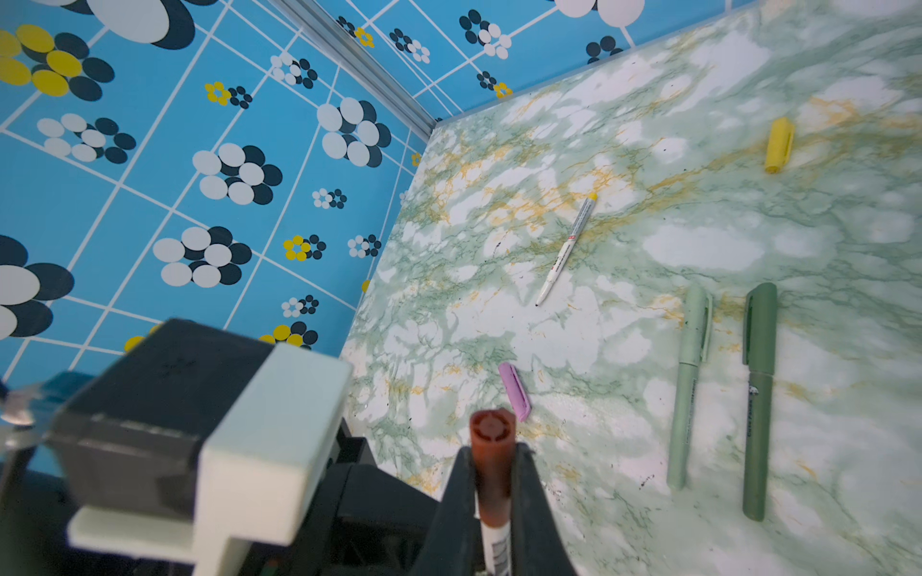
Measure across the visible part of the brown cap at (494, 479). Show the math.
Actual size ~ 3.0 cm
Edges: (491, 410), (497, 527)
Size in pixels = sqrt((497 - 491)**2 + (527 - 410)**2) = 117 px
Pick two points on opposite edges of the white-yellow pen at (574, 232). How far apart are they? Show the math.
Actual size ~ 12.9 cm
Edges: (538, 305), (594, 193)
Size in pixels = sqrt((594 - 538)**2 + (305 - 193)**2) = 125 px
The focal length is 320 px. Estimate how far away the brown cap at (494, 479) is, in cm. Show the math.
Distance from the camera = focal length * actual size / size in pixels = 320 * 3.0 / 117 = 8.2 cm
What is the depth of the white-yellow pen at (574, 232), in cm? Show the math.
Distance from the camera = focal length * actual size / size in pixels = 320 * 12.9 / 125 = 33.0 cm
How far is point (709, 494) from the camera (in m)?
0.210
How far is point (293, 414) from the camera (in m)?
0.070
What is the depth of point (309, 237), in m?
0.629
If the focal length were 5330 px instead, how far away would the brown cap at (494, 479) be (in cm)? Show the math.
Distance from the camera = focal length * actual size / size in pixels = 5330 * 3.0 / 117 = 136.7 cm
